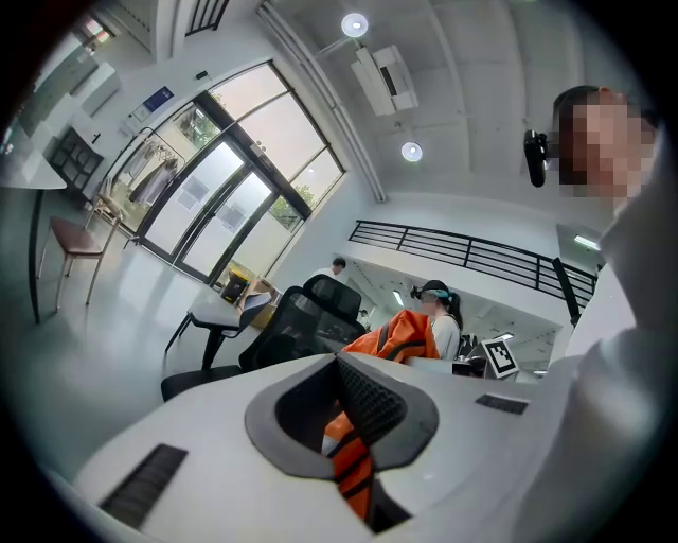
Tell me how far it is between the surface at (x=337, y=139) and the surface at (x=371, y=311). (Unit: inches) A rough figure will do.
Around 219 inches.

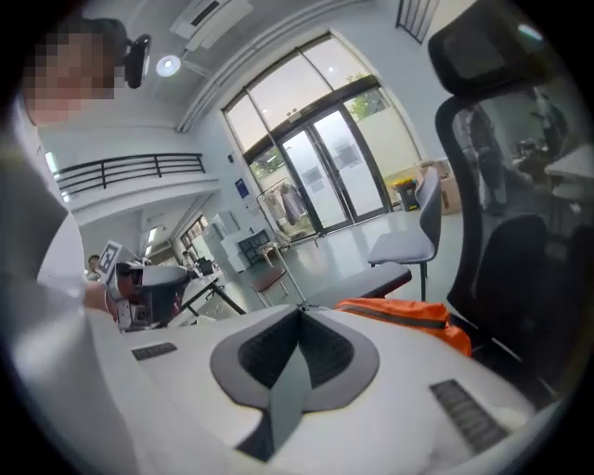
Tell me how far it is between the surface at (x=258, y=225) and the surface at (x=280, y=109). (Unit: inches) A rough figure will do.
Around 106 inches.

